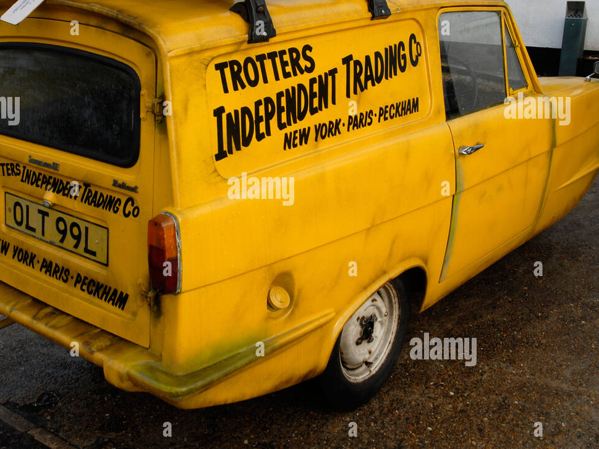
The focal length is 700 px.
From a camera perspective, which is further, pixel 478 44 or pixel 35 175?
pixel 478 44

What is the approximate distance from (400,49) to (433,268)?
1096mm

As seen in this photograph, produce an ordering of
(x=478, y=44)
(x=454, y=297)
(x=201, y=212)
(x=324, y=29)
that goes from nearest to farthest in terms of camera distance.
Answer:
(x=201, y=212) → (x=324, y=29) → (x=478, y=44) → (x=454, y=297)

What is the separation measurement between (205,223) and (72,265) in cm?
76

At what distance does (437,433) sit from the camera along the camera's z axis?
3280 mm

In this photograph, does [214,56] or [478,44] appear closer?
[214,56]

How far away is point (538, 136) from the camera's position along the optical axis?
4.12m

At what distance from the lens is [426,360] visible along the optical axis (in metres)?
3.89

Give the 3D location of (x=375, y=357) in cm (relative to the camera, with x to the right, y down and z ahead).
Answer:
(38, 66, 352)

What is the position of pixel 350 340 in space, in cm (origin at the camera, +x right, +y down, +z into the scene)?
(24, 55, 331)

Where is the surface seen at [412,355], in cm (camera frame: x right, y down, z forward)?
(63, 73, 394)

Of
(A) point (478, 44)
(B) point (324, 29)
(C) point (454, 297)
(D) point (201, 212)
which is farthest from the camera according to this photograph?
(C) point (454, 297)

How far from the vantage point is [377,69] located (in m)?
3.14

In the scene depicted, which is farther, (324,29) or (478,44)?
(478,44)

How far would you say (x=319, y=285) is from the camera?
113 inches

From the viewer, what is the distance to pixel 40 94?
9.49ft

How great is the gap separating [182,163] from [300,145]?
583mm

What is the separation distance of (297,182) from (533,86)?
219 cm

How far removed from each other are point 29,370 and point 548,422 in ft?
8.66

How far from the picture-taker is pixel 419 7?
3334 mm

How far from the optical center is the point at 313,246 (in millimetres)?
2799

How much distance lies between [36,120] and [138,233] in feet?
2.57

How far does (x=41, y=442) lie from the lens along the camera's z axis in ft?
10.3
